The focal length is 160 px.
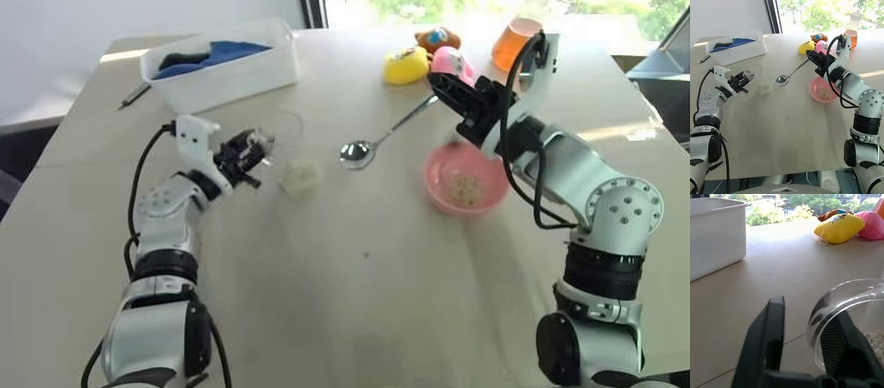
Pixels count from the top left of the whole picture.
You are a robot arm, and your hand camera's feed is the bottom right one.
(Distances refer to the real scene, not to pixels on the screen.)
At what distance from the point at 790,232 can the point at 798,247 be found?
0.10 meters

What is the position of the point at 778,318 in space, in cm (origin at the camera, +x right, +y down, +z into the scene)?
(-0.4, 1.3, 7.1)

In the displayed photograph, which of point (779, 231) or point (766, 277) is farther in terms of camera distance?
point (779, 231)

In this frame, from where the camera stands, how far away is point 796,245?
35.5 centimetres

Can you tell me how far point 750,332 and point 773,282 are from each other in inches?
6.37

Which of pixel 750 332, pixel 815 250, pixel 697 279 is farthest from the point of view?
pixel 815 250

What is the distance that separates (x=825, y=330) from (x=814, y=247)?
0.29 m

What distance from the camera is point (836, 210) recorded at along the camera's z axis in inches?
16.60

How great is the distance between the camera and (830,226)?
352 mm

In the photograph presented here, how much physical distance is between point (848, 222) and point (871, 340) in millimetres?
300

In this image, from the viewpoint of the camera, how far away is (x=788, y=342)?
13.5cm

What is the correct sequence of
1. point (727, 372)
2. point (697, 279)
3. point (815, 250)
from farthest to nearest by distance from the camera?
point (815, 250), point (697, 279), point (727, 372)

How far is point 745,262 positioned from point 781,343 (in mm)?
242

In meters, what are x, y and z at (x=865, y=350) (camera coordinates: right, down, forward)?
(0.031, 0.024, 0.064)

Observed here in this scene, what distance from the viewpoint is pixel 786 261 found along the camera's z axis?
0.937 ft

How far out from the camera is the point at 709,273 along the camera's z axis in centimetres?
25.1

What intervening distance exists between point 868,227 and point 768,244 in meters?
0.24

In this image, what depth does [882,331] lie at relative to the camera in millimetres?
136

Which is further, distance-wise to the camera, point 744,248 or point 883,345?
point 744,248

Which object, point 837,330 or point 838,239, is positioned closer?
point 837,330

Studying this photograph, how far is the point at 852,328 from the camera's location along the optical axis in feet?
0.23

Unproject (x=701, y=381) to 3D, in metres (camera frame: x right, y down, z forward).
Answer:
(-0.062, 0.065, 0.112)

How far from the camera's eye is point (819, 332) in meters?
0.08
